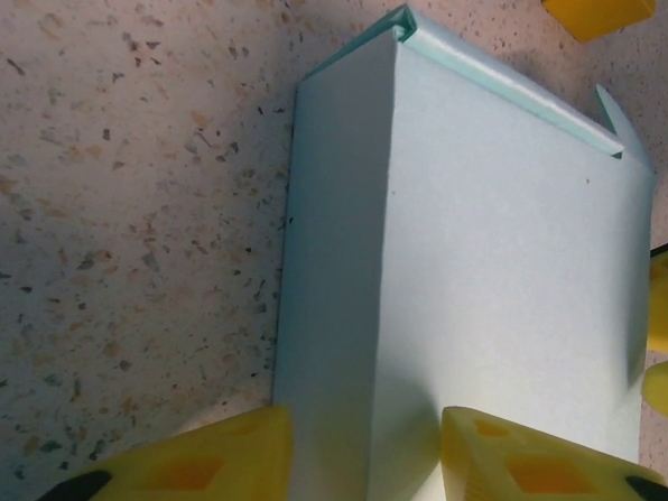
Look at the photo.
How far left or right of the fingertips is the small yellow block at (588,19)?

right by 0.10 m

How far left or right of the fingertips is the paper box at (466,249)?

right by 0.02 m

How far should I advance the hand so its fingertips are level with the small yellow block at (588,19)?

0.16 m

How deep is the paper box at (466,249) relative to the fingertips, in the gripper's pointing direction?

0.02 m

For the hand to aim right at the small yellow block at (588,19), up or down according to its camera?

up

